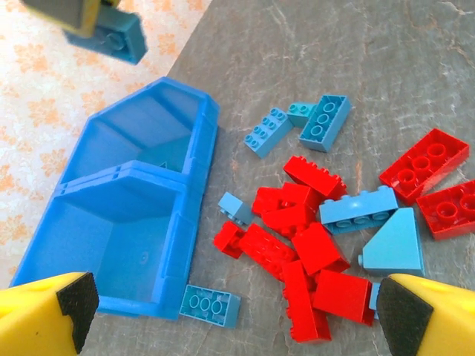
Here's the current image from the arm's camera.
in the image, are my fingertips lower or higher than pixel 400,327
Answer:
higher
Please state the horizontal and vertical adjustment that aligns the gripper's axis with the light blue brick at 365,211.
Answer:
10.8cm to the right, then 5.9cm down
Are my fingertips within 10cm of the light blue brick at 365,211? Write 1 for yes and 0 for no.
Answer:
0
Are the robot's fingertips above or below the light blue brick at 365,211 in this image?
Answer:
below
